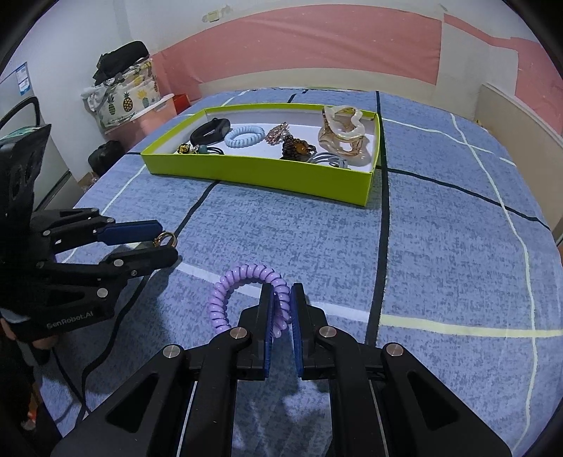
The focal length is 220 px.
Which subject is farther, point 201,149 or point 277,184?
point 201,149

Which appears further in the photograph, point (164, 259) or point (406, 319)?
point (164, 259)

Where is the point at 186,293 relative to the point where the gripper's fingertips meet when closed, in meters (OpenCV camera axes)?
(-0.065, 0.002, 0.005)

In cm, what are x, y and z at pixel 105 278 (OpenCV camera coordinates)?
(-10.3, 2.5, 9.5)

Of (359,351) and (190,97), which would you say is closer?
(359,351)

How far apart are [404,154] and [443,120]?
21.2 centimetres

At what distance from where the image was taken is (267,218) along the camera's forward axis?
0.557ft

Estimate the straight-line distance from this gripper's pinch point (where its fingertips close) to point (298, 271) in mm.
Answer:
20

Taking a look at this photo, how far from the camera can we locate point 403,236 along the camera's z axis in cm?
14.4

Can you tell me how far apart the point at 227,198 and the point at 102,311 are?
0.141 meters

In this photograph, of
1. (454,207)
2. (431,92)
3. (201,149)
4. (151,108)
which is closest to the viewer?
(454,207)

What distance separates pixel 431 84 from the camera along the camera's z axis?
79.5cm

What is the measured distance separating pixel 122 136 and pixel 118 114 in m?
0.195

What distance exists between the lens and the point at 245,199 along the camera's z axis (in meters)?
0.185

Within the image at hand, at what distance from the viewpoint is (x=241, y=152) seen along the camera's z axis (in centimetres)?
24.1

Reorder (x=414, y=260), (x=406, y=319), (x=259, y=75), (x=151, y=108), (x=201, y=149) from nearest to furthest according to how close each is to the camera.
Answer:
1. (x=406, y=319)
2. (x=414, y=260)
3. (x=201, y=149)
4. (x=151, y=108)
5. (x=259, y=75)

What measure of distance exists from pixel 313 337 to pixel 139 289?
13.9 centimetres

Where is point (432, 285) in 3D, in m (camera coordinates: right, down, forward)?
(0.102, 0.033, 0.116)

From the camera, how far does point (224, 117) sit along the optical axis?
308mm

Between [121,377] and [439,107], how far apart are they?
1.598m

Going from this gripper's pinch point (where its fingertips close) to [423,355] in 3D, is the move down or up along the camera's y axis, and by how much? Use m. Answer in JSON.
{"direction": "down", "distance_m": 0.032}

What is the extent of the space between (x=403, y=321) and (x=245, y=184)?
173mm

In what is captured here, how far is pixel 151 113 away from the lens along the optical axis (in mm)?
1050

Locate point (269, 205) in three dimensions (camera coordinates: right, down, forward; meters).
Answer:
(-0.009, -0.026, 0.178)

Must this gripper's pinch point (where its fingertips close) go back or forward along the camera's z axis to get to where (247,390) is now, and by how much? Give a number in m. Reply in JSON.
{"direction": "back", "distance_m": 0.035}

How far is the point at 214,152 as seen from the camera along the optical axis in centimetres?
25.0

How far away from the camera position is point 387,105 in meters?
0.306
